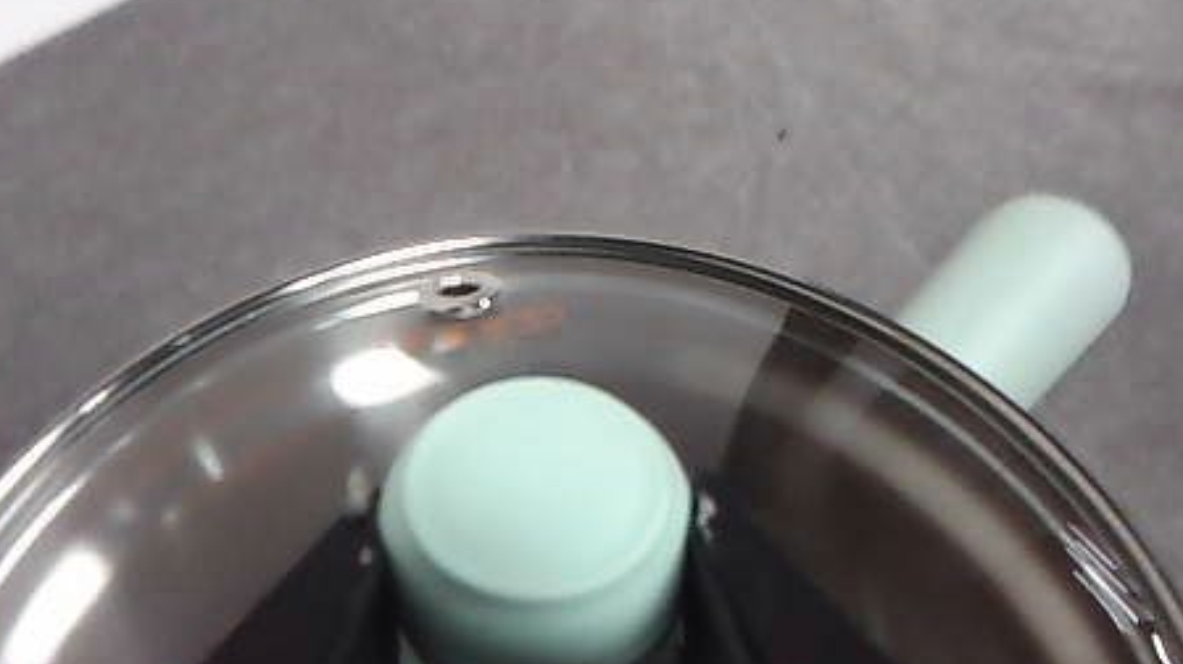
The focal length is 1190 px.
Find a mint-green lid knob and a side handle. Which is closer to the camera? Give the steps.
Mint-green lid knob: at (538, 525), depth ≈ 11.0 cm
Side handle: at (1020, 293), depth ≈ 22.7 cm
Depths: 11.0 < 22.7
Closer to the camera: mint-green lid knob
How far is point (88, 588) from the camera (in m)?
0.168
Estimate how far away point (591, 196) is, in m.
0.430
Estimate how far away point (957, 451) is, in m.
0.182
